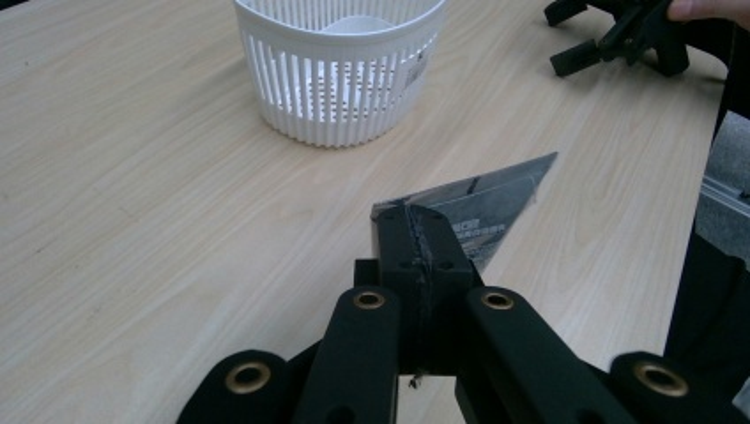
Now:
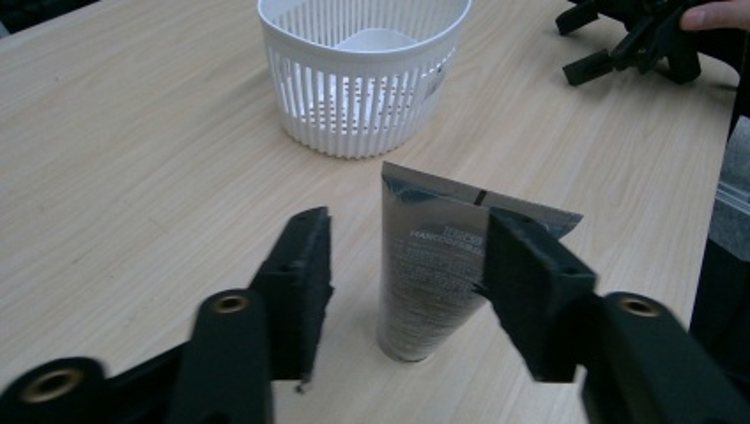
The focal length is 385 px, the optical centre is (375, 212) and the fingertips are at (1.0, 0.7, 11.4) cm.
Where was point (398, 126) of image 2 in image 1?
[379, 114]
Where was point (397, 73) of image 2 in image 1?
[374, 58]
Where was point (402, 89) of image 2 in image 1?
[380, 75]
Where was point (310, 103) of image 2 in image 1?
[287, 90]
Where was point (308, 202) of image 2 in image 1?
[285, 191]
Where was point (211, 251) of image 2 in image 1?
[182, 241]
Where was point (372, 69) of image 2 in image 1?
[347, 53]
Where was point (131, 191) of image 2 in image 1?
[102, 179]
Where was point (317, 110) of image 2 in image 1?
[294, 97]
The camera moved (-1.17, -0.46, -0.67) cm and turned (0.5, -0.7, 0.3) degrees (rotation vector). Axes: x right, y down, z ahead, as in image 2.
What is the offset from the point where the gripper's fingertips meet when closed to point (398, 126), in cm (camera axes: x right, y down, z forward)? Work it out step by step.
Same point in image 1: (379, 114)
Lens distortion: small
Corrected for the turn = (379, 114) rotated by (-0.5, 0.7, -0.3) degrees = (383, 118)
Parallax in x = 383 - 398 = -15 px
Pixels from centre = 383 - 375 = 8 px
Depth = (focal length × move right - pixels from centre × move ahead) / parallax = (385 × (-1.17) - 8 × (-0.67)) / (-15) = (-450.45 - (-5.36)) / (-15) = -445.09 / (-15) = 29.7 cm
Right of the camera = (x - centre x) × depth / focal length = (398 - 375) × 29.7 / 385 = 1.8 cm
Down from the camera = (y - centre y) × depth / focal length = (126 - 212) × 29.7 / 385 = -6.6 cm
Offset = (right, down, depth) - fingertips = (1.8, -6.6, 29.7) - (1.0, 0.7, 11.4) = (0.8, -7.3, 18.3) cm
Between the fingers? no
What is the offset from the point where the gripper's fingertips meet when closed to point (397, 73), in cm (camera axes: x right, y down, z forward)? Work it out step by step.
Same point in image 1: (374, 58)
Lens distortion: small
Corrected for the turn = (374, 58) rotated by (-0.5, 0.7, -0.3) degrees = (378, 62)
Parallax in x = 378 - 397 = -19 px
Pixels from centre = 378 - 375 = 3 px
Depth = (focal length × move right - pixels from centre × move ahead) / parallax = (385 × (-1.17) - 3 × (-0.67)) / (-19) = (-450.45 - (-2.01)) / (-19) = -448.44 / (-19) = 23.6 cm
Right of the camera = (x - centre x) × depth / focal length = (397 - 375) × 23.6 / 385 = 1.3 cm
Down from the camera = (y - centre y) × depth / focal length = (73 - 212) × 23.6 / 385 = -8.5 cm
Offset = (right, down, depth) - fingertips = (1.3, -8.5, 23.6) - (1.0, 0.7, 11.4) = (0.3, -9.2, 12.2) cm
Between the fingers? no
